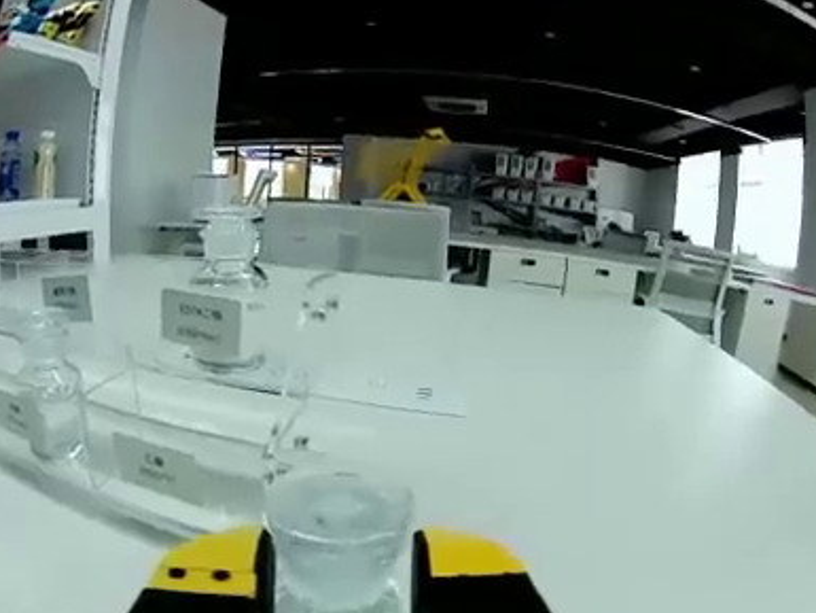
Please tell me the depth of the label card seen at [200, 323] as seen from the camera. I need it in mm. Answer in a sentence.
The distance between the lens and the label card seen at [200, 323] is 225 millimeters.
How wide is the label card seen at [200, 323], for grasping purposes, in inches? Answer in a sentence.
The breadth of the label card seen at [200, 323] is about 1.2 inches.
